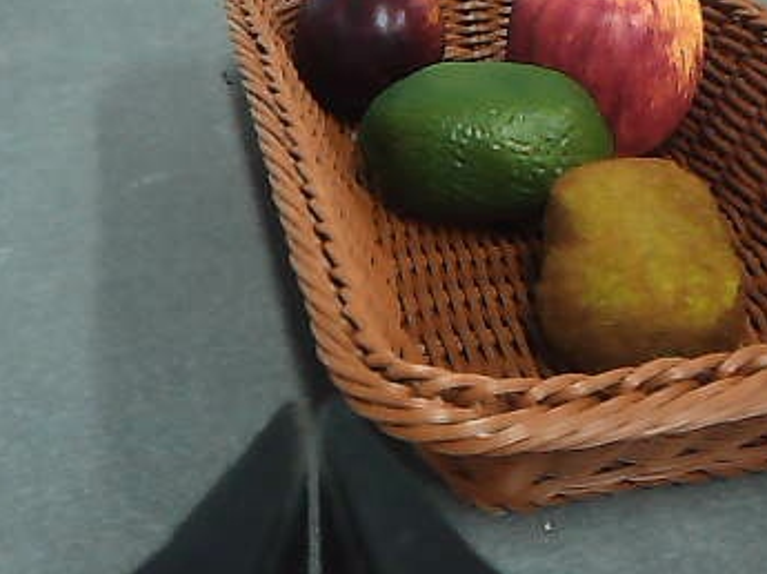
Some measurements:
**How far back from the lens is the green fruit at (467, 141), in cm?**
31.8

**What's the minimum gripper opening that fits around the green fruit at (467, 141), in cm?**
5.3

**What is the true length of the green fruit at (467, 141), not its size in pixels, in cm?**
8.2

